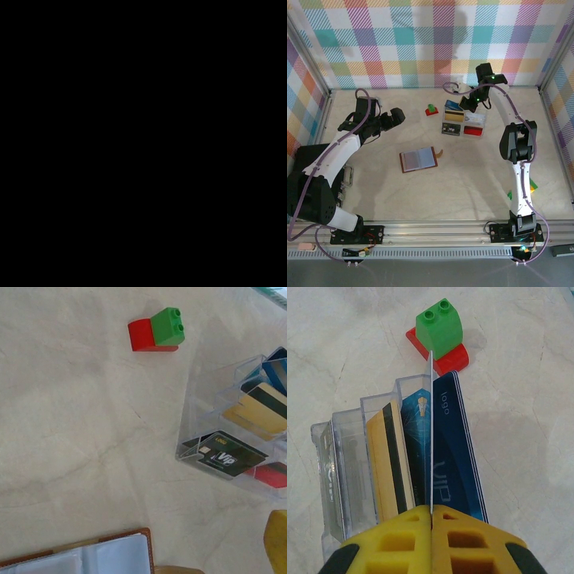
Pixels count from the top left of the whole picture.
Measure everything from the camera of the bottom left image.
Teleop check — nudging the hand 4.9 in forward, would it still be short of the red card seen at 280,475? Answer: yes
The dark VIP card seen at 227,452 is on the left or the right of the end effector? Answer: right
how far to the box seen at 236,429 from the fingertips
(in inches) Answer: 11.2
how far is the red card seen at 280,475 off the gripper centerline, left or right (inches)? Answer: 8.7 right
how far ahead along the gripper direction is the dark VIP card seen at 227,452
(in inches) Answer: 8.7
